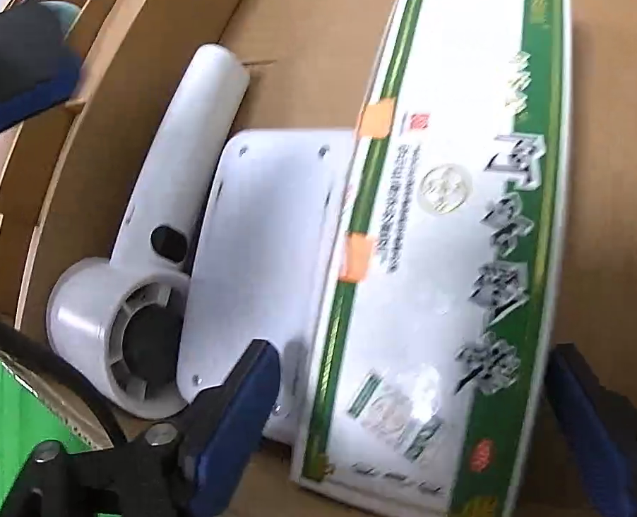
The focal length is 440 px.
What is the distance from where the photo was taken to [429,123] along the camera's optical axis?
11.5 centimetres

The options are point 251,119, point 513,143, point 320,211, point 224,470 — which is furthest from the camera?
point 251,119

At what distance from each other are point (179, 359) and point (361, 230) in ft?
0.284

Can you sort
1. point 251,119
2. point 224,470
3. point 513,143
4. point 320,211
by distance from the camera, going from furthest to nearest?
point 251,119 > point 320,211 > point 513,143 > point 224,470

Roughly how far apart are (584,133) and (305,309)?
107 mm

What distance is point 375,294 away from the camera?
114mm

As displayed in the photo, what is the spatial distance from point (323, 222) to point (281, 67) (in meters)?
0.096

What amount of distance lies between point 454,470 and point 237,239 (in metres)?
0.102

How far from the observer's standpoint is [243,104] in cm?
19.4

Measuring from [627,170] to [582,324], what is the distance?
0.172 feet

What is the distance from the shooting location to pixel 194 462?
0.075 m

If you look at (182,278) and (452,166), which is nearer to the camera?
(452,166)

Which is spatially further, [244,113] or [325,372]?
[244,113]

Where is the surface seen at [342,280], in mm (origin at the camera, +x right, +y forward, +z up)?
(6, 120, -6)

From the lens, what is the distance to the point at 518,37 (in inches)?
4.17

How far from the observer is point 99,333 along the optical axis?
137mm

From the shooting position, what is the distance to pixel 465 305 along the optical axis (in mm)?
101

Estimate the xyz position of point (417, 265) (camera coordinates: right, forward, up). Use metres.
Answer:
(0.025, 0.110, -0.002)

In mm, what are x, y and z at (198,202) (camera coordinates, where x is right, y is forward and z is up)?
(-51, 178, 23)

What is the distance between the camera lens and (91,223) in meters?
0.180

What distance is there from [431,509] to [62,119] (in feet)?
0.844

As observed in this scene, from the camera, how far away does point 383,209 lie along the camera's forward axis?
0.386ft

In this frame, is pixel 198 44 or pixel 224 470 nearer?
pixel 224 470
